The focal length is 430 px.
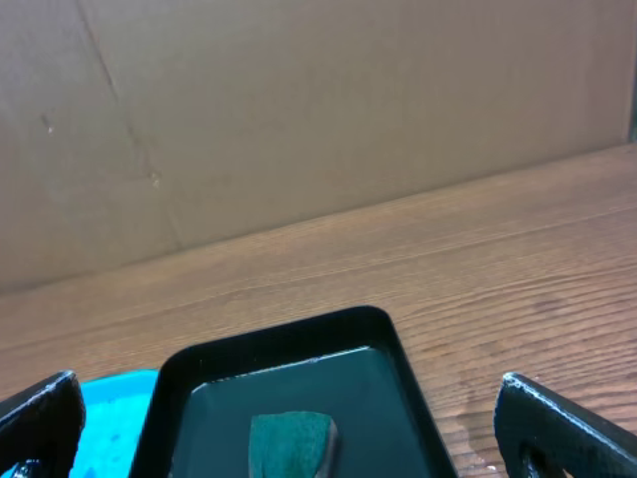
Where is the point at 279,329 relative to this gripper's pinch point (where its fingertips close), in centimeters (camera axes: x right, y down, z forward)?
(-2.5, 4.0, 25.8)

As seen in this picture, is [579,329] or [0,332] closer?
[579,329]

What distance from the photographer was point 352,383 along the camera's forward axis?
33.3cm

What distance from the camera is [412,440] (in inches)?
10.96

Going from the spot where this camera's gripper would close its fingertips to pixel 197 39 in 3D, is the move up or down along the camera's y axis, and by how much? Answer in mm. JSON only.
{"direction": "up", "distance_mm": 276}

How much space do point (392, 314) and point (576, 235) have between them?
213mm

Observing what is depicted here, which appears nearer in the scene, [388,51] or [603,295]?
[603,295]

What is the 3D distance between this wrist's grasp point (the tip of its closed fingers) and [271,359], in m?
0.28

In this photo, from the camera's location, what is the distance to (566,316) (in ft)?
1.17

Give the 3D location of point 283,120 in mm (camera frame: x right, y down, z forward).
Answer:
(-47, -157, 568)

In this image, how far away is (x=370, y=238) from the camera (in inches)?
21.54

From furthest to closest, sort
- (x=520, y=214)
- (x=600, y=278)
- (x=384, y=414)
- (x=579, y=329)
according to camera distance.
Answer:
(x=520, y=214) → (x=600, y=278) → (x=579, y=329) → (x=384, y=414)

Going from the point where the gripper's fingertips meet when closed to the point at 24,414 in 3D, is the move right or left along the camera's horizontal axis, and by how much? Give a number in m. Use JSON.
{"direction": "left", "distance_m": 0.044}

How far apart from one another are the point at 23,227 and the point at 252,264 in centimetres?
35.4

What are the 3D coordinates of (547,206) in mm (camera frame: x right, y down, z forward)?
(266, -38, 522)

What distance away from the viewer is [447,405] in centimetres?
30.3

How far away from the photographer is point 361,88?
22.04 inches

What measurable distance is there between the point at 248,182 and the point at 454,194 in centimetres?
28.5

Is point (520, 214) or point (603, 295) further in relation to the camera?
point (520, 214)

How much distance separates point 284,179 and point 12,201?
388 mm

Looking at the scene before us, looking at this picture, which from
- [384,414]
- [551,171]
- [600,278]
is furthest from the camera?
[551,171]

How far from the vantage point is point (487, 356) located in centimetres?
33.5

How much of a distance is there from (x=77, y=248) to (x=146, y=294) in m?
0.17

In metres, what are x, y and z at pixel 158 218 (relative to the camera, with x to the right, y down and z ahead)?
(-0.234, -0.030, 0.614)

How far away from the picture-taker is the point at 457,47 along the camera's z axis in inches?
21.58

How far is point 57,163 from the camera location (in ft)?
1.83

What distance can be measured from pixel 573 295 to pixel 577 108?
13.77 inches
